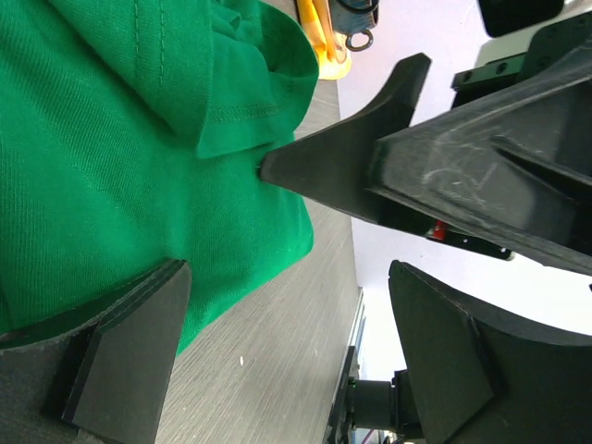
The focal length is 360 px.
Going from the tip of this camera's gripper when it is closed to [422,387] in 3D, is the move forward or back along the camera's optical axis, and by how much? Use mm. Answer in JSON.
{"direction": "back", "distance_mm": 37}

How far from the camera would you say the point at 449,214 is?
9.5 centimetres

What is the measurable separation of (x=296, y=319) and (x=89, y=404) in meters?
0.271

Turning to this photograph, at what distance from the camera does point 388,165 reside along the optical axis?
88 mm

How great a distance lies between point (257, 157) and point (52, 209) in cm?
10.1

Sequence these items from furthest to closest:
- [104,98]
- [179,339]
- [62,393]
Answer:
[179,339], [104,98], [62,393]

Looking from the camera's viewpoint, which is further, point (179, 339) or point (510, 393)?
point (179, 339)

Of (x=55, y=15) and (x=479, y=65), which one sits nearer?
(x=55, y=15)

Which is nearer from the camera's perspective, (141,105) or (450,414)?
(450,414)

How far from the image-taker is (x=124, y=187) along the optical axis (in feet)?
0.400

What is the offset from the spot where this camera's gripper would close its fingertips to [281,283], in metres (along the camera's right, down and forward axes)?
(-0.010, 0.032, 0.157)

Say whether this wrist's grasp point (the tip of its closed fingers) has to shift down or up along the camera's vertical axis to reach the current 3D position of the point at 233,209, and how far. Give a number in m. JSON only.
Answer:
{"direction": "up", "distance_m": 0.025}

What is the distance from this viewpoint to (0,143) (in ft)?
0.288

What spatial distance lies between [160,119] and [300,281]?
0.820 ft

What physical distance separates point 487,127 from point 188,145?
104 millimetres

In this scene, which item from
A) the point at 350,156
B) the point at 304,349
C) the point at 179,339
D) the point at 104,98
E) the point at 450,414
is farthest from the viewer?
the point at 304,349

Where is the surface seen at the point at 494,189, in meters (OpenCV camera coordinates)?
(0.055, -0.010, 0.100)

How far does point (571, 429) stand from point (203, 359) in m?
0.162

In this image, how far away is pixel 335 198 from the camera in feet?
0.625

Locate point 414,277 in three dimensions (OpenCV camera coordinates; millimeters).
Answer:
(39, 17, 119)

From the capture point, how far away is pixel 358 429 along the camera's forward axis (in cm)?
49.5

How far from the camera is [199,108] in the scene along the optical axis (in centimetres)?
12.7

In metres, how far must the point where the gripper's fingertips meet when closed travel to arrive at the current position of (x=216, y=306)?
0.039

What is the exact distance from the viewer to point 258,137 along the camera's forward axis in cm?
18.0

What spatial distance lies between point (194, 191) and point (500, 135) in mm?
111

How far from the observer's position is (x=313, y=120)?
462 millimetres

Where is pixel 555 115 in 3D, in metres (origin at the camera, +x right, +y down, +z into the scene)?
(0.076, -0.032, 0.106)
